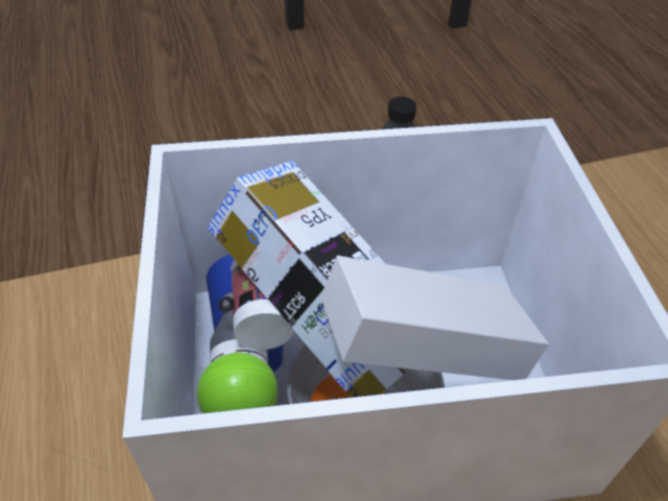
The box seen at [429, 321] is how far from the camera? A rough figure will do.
about 18 inches
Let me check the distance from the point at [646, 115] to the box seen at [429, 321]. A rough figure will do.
about 75 inches
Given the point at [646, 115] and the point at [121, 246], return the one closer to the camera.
the point at [121, 246]
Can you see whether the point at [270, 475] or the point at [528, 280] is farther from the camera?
the point at [528, 280]
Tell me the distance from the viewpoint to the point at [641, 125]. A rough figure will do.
about 79 inches
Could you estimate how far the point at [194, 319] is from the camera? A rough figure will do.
about 29 inches
